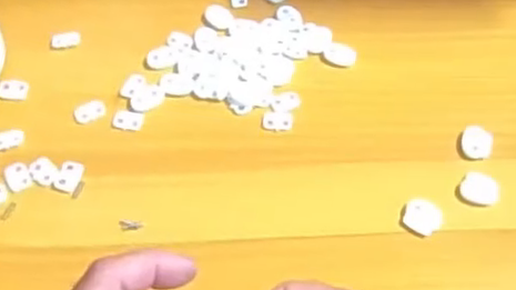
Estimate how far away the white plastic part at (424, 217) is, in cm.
43.0
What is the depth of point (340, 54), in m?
0.501
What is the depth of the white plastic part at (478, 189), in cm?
44.2
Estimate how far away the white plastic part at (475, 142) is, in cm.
46.1
